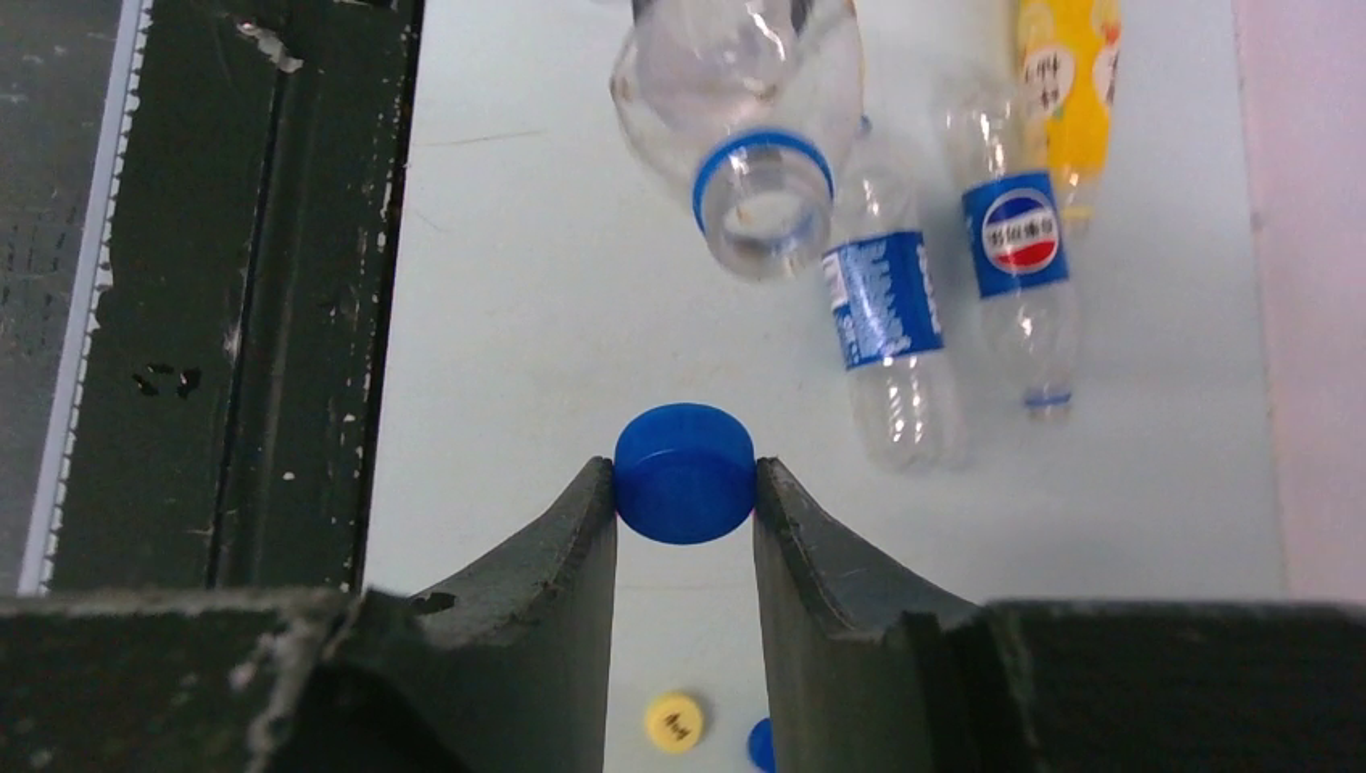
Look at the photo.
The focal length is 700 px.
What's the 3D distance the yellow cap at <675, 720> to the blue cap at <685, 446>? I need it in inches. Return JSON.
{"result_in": 11.7}

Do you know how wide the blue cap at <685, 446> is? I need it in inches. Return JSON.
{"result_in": 1.1}

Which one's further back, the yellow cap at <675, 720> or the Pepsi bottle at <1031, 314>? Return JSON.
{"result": "Pepsi bottle"}

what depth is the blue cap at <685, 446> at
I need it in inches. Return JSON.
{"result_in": 5.2}

